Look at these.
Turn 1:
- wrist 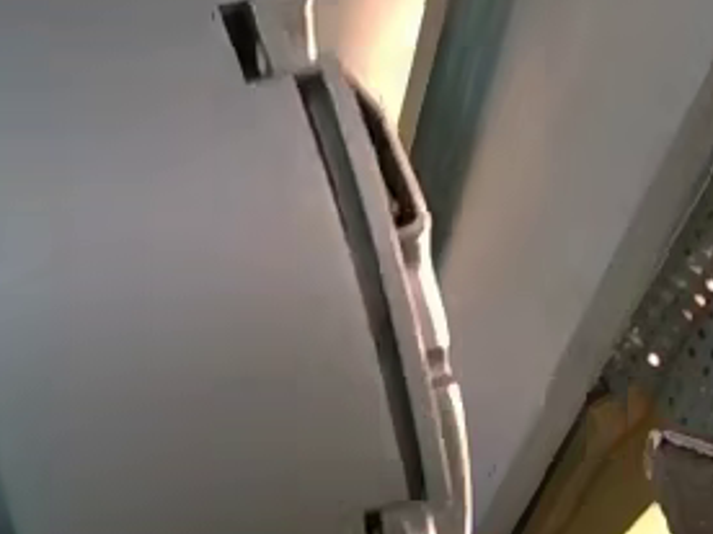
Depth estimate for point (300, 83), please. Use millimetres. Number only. 83
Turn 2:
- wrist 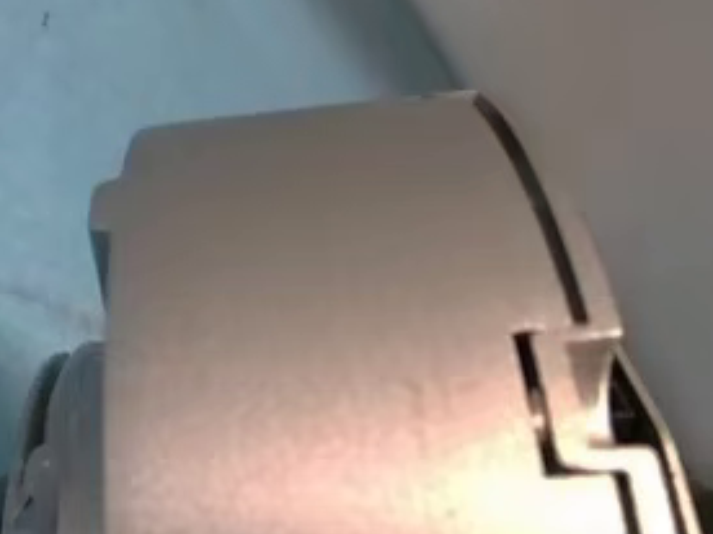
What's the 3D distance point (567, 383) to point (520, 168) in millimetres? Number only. 19
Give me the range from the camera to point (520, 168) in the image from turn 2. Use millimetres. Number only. 80
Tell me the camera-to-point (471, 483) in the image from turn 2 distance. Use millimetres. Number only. 64
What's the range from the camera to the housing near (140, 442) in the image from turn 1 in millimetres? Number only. 72
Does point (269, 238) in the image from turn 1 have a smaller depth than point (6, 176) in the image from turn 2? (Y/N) Y.
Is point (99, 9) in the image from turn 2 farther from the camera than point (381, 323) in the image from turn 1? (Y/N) Y.
